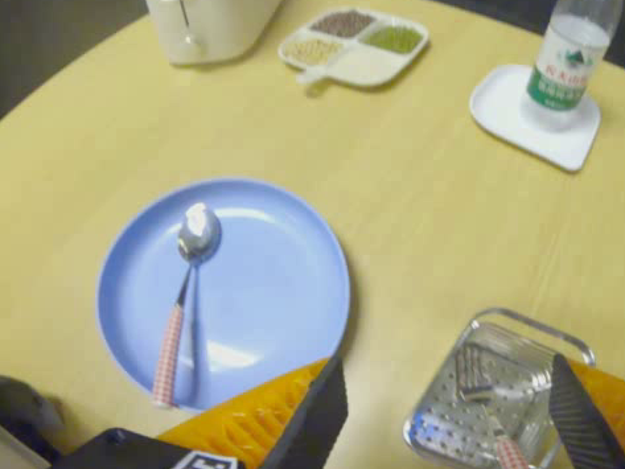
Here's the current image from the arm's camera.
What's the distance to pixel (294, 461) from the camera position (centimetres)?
9.8 cm.

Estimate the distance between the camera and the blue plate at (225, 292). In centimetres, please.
34.8 cm.

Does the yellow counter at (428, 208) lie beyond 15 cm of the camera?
Yes.

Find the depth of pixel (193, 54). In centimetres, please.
49.6 cm.

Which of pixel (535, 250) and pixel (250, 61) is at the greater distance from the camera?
Pixel (250, 61).

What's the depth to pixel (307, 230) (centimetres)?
35.5 cm.

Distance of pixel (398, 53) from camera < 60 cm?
Yes.

